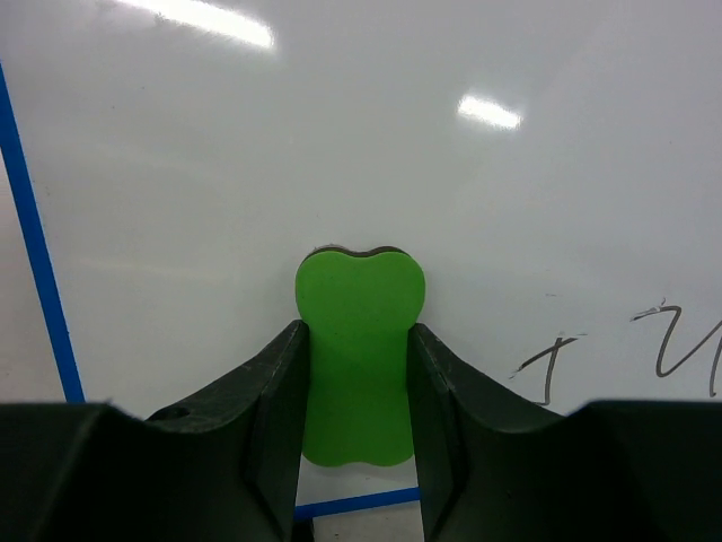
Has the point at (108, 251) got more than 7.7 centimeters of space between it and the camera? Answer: yes
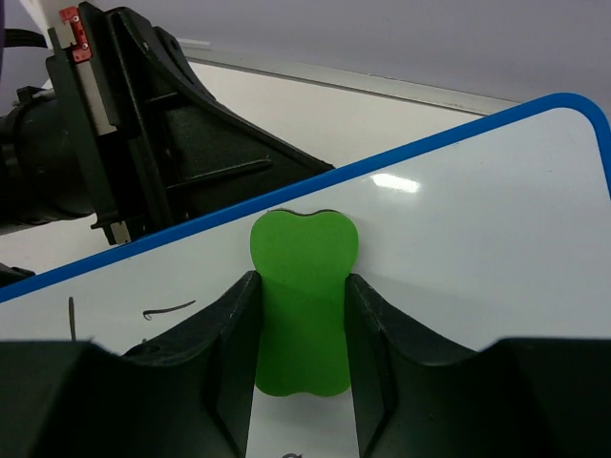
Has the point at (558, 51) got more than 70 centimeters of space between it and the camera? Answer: no
